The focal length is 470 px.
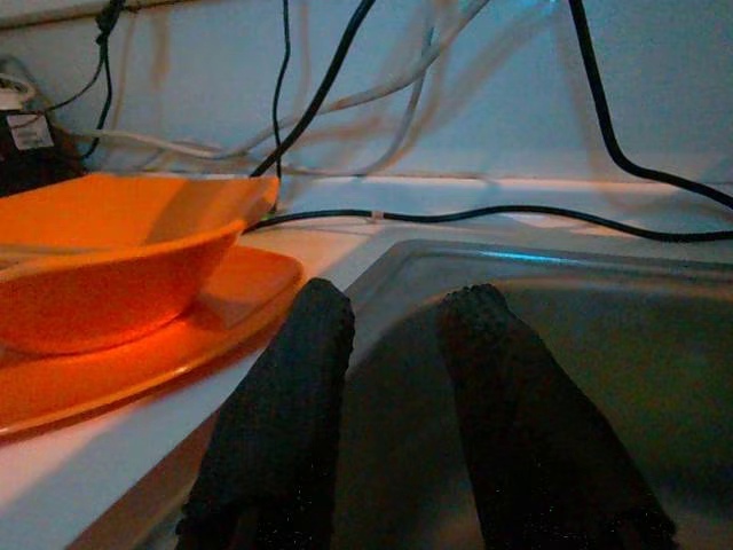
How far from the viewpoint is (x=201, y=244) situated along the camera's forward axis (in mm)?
175

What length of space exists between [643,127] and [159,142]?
0.426m

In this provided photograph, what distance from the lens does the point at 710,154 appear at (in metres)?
0.302

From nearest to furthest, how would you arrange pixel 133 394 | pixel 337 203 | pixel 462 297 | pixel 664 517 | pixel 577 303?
1. pixel 664 517
2. pixel 462 297
3. pixel 133 394
4. pixel 577 303
5. pixel 337 203

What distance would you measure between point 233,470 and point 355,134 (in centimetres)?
36.7

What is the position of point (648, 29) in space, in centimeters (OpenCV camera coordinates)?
(18.1, -15.3, 28.9)

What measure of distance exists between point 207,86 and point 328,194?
0.156 metres

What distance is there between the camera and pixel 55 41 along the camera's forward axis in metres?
0.480

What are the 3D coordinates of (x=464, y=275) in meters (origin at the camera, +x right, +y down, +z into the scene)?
(0.061, 0.004, 0.284)

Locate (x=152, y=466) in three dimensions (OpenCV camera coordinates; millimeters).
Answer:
(-68, 64, 146)

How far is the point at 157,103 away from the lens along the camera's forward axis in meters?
0.459

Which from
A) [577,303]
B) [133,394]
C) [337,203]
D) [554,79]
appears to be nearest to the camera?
[133,394]

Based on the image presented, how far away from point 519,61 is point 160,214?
0.894ft

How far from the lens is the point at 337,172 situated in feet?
1.355

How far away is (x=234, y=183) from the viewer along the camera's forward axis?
299 mm

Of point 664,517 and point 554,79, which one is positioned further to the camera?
point 554,79

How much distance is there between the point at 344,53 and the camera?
297mm

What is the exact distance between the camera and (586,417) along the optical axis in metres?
0.064

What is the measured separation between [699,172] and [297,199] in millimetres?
310

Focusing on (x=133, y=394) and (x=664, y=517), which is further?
(x=133, y=394)

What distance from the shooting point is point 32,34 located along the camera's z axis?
49.0cm

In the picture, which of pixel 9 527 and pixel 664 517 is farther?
pixel 9 527

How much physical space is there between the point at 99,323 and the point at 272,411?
0.160 m
